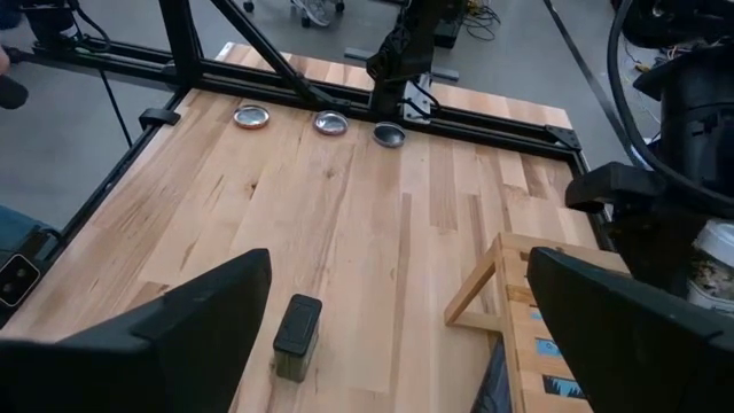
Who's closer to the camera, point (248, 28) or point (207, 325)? point (207, 325)
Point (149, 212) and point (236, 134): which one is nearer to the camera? point (149, 212)
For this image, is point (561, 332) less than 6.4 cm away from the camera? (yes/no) no
